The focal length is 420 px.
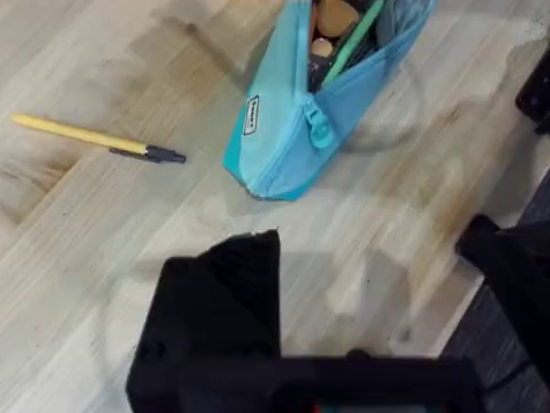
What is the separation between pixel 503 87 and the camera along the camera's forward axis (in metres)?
0.438

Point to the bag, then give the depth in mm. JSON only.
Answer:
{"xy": [302, 115], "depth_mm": 297}

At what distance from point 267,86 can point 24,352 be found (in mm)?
284

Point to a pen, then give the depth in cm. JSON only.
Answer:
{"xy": [99, 140], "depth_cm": 36.3}

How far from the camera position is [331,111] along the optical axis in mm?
322

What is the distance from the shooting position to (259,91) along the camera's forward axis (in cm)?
34.6

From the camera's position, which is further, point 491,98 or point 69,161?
point 491,98

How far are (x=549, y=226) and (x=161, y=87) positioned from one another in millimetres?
340

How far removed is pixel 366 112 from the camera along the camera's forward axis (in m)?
0.411

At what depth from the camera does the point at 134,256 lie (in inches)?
14.06

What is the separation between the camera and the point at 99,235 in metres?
0.356

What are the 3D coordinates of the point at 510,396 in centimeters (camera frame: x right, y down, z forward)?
(68.8, 55.4, 121.5)

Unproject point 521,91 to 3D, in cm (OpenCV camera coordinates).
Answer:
(25.6, -11.9, 43.4)

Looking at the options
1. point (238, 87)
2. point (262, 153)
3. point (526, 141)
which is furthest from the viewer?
point (526, 141)

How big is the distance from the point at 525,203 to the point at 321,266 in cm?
21.9

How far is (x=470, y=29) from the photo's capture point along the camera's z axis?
0.445 m

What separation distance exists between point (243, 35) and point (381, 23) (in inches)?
5.12

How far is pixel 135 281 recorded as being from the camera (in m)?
0.354

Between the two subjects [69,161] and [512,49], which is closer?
[69,161]
